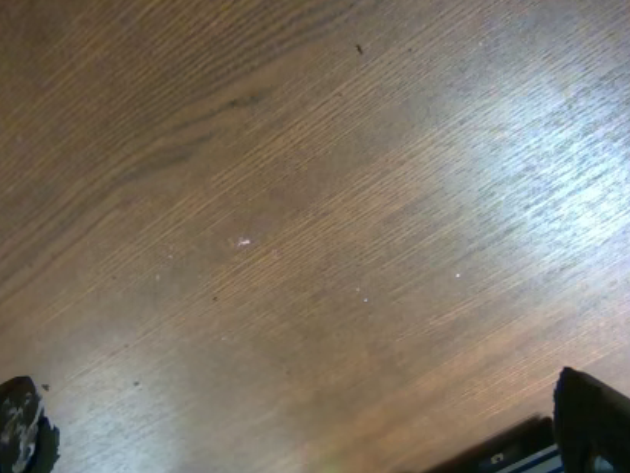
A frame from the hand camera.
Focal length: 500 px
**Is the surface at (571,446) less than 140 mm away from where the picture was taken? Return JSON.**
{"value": true}

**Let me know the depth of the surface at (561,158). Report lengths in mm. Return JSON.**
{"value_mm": 287}

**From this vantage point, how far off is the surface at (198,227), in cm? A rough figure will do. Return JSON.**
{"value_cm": 28}

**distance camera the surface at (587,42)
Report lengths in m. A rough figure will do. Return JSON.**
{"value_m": 0.26}

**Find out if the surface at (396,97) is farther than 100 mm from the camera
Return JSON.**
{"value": true}

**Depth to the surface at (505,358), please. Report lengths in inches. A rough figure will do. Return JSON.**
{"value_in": 14}

